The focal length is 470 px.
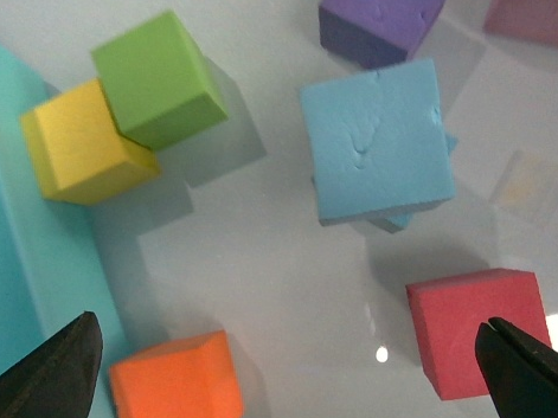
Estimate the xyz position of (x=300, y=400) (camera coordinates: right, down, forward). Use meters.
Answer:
(0.015, 0.131, 0.319)

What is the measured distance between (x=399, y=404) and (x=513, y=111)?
0.204m

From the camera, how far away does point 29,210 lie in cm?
26.8

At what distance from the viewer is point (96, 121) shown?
0.949 feet

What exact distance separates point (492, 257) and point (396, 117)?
0.150 m

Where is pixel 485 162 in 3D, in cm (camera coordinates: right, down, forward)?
(13.3, -3.0, 31.9)

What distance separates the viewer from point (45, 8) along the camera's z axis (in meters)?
0.372

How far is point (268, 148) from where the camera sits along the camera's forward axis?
1.113ft

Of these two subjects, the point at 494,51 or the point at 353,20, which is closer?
the point at 353,20

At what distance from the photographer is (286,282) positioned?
1.076ft

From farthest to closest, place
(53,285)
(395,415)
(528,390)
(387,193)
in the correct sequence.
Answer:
1. (395,415)
2. (53,285)
3. (387,193)
4. (528,390)

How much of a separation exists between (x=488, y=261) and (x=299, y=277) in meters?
0.122

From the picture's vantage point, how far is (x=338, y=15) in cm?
27.7

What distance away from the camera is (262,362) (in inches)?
12.76

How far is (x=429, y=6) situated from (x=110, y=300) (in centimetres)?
27.9

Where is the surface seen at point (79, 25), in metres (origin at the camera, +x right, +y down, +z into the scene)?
(-0.157, -0.145, 0.366)

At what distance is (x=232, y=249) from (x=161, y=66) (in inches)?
5.15

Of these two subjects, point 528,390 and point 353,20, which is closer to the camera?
point 528,390

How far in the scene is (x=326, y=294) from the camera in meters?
0.324

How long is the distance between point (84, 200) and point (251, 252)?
4.92 inches

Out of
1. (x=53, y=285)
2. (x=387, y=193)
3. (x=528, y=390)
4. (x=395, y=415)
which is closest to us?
(x=528, y=390)

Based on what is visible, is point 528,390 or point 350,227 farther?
point 350,227

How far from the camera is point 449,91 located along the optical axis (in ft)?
1.072
